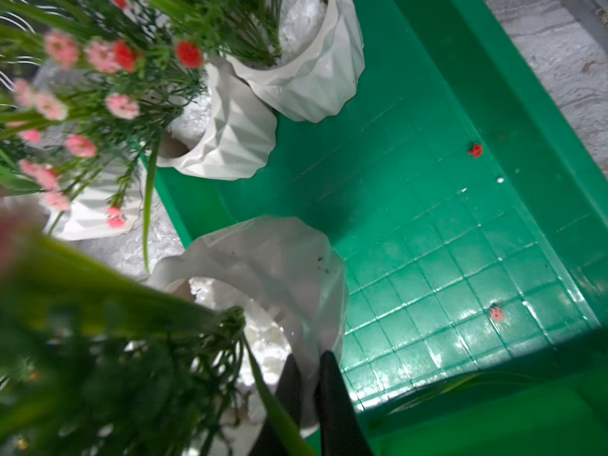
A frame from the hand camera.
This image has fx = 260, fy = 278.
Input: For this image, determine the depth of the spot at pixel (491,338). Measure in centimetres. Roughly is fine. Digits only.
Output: 20
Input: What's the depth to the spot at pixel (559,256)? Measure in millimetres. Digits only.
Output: 172
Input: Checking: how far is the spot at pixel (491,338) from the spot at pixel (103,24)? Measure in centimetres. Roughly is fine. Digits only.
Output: 30
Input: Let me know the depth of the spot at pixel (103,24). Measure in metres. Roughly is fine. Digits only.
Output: 0.11
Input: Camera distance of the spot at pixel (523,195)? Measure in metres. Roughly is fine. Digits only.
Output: 0.17
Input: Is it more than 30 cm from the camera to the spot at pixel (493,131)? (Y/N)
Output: N
